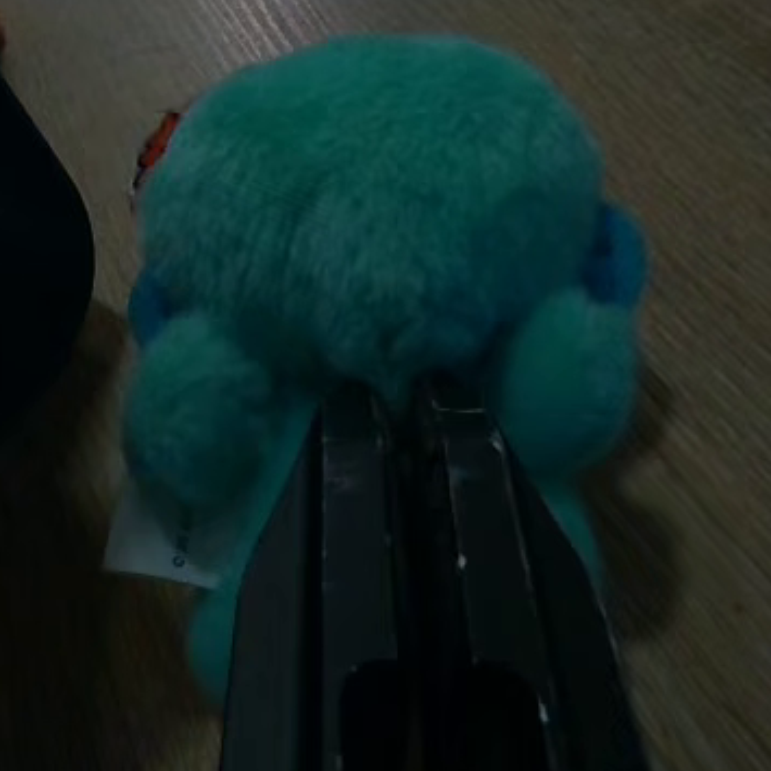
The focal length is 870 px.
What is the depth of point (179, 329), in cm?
11.6
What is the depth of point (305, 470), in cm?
8.6
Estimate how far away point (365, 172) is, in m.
0.10
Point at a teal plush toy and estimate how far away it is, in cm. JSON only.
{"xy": [378, 211], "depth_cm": 10.1}
